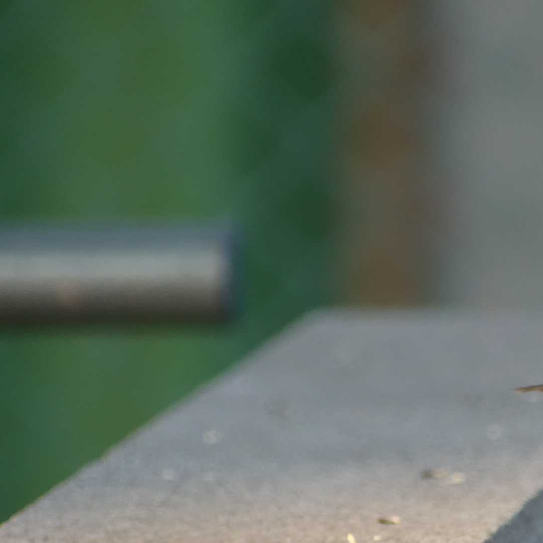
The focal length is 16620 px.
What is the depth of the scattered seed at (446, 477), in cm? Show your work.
Edges: (420, 473), (466, 480)
True size ≈ 2.1 cm
Apparent size = sqrt((466 - 420)^2 + (480 - 473)^2) = 47 px
Distance from the camera = focal length * true size / apparent size = 16620 * 2.1 / 47 = 742.6 cm
